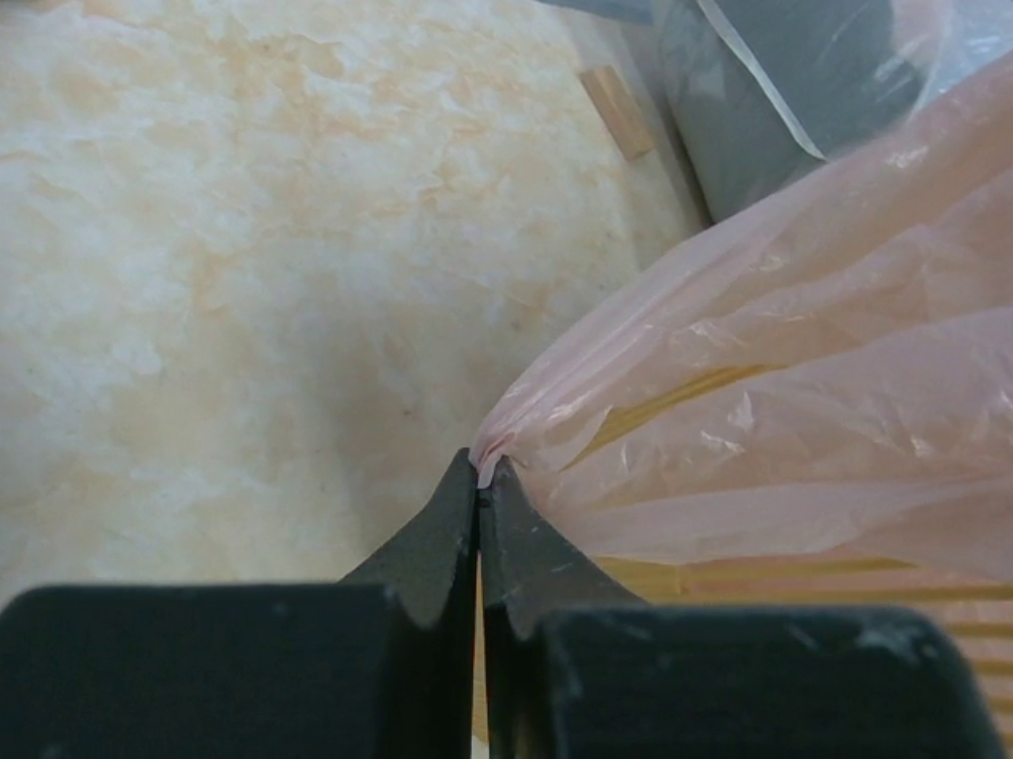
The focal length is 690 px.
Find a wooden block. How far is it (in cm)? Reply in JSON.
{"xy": [602, 83], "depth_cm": 54.0}
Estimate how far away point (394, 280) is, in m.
0.396
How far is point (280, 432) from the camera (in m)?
0.336
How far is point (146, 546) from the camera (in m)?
0.291
